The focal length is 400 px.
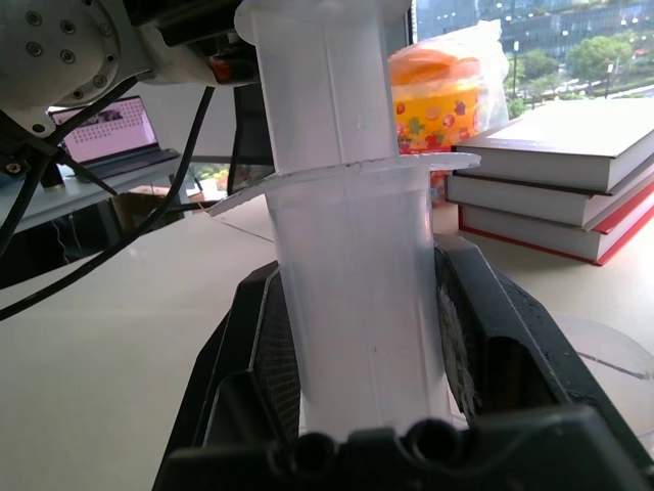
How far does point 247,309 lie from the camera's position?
76mm

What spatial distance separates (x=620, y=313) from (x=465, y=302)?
0.984 feet

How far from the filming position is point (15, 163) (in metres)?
0.19

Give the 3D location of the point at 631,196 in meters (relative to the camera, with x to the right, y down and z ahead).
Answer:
(0.294, -0.046, 0.383)

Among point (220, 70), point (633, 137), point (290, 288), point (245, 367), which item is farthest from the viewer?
point (633, 137)

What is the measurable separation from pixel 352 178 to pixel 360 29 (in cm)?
2.9

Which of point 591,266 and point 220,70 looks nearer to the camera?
point 220,70

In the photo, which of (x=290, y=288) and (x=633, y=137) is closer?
(x=290, y=288)

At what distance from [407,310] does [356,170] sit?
31 mm

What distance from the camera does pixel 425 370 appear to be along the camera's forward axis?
88 millimetres

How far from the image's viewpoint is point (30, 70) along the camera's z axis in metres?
0.17

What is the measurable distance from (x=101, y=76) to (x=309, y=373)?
6.96 inches

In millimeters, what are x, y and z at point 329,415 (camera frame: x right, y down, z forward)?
(1, 37, 88)

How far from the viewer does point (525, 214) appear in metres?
0.38

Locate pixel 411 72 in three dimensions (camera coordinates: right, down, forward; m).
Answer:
(0.106, -0.208, 0.483)

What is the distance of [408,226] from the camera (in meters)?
0.08

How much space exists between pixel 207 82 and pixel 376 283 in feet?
0.57

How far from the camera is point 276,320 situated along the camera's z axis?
0.267 feet

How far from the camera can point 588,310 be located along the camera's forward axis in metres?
0.30

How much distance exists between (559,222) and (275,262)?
0.35 metres

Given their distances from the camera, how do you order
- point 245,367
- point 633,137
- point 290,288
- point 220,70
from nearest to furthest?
point 245,367 → point 290,288 → point 220,70 → point 633,137

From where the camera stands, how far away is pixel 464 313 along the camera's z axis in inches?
2.70

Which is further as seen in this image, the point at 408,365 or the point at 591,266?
the point at 591,266
